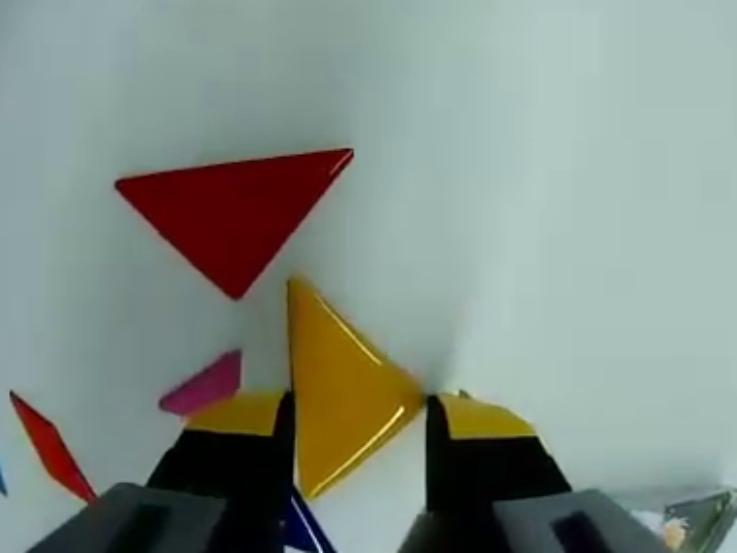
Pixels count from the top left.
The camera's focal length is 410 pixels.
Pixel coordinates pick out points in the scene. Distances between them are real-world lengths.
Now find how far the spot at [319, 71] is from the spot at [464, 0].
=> approx. 6.0 cm
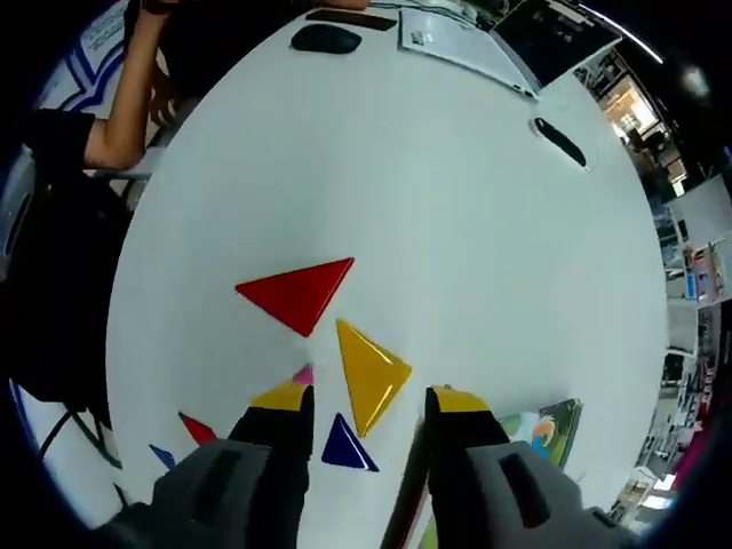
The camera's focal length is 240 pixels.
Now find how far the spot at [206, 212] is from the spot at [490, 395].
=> approx. 26.4 cm
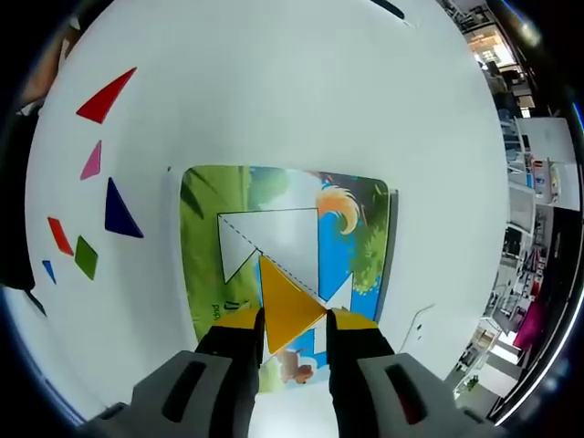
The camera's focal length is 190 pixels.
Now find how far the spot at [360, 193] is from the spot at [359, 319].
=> approx. 8.7 cm
